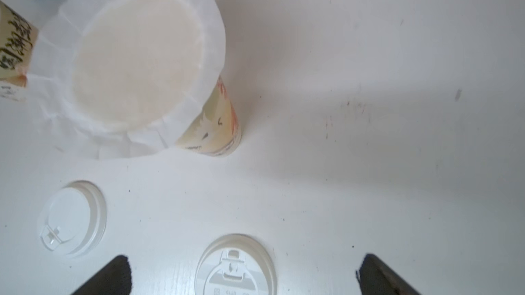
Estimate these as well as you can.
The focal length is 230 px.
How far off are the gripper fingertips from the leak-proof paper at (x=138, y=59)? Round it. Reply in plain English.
The fingertips are 5 inches from the leak-proof paper at (x=138, y=59).

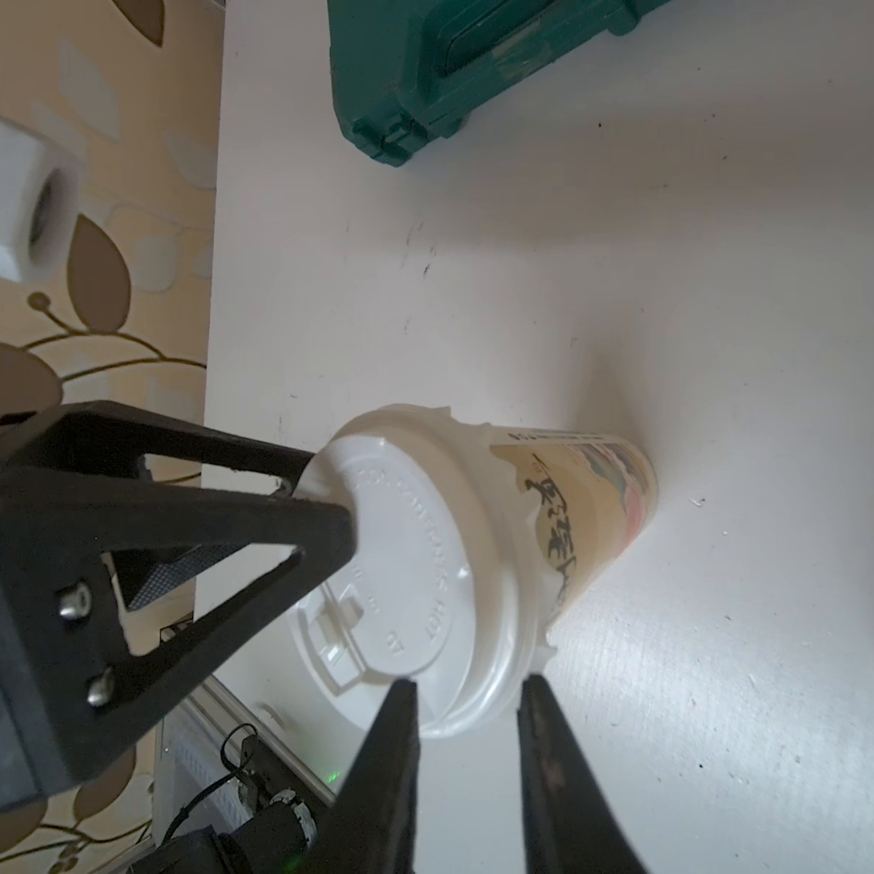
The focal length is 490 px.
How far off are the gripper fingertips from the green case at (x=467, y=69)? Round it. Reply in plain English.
The fingertips are 12 inches from the green case at (x=467, y=69).

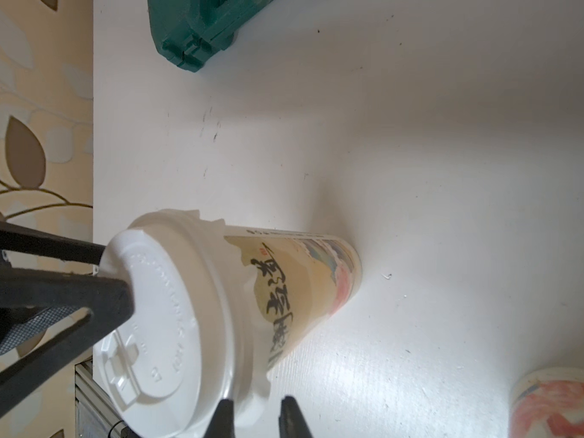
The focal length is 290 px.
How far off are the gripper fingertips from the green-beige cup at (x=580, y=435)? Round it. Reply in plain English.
The fingertips are 5 inches from the green-beige cup at (x=580, y=435).

